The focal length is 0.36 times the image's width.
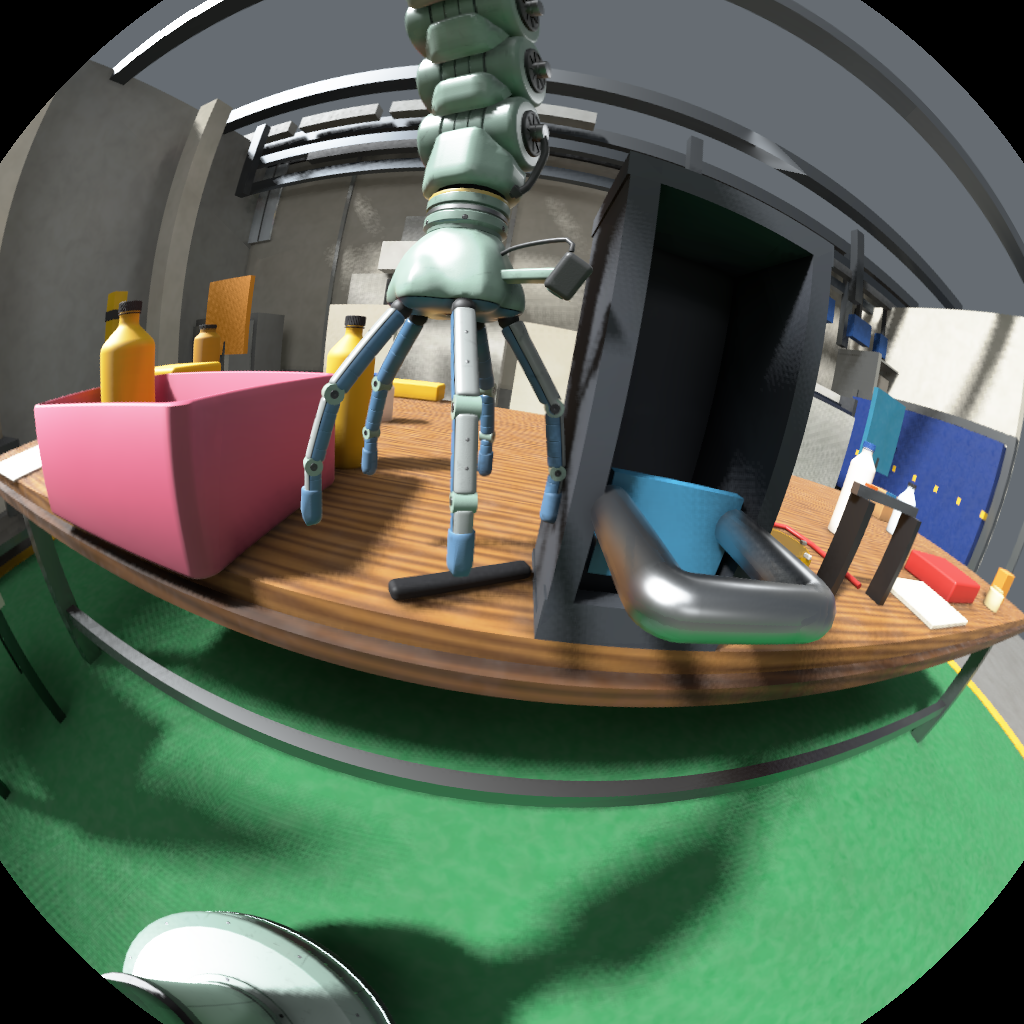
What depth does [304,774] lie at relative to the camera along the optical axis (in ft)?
2.239

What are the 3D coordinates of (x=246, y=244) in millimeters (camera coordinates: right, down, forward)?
(-4125, -4157, 3686)

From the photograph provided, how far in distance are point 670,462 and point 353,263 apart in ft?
18.128

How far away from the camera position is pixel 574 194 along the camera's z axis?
362.3 cm

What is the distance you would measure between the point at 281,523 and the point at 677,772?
3.854ft

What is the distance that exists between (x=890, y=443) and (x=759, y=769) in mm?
2436

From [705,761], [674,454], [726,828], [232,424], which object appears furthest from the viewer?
[705,761]

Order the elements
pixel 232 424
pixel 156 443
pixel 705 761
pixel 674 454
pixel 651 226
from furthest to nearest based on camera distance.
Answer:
pixel 705 761 → pixel 674 454 → pixel 232 424 → pixel 156 443 → pixel 651 226

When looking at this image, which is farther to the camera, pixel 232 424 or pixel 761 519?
pixel 232 424

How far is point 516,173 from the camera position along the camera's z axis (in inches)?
7.06

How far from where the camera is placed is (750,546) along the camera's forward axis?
212 millimetres

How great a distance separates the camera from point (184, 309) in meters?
3.058

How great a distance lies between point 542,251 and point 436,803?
525.1cm

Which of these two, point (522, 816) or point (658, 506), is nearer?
point (658, 506)

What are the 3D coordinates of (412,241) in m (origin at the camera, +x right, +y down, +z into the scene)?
(-1.097, -2.982, 3.266)

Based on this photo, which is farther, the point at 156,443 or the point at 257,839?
the point at 257,839

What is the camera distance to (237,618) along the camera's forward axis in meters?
0.272

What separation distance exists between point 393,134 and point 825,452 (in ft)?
20.844

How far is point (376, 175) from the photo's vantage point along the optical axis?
3.487 meters

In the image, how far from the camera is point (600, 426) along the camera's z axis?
0.220 m

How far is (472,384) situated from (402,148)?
5.029 metres

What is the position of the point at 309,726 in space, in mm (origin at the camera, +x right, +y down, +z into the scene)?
(-569, 603, 822)

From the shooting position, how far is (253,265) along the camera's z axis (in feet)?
12.891
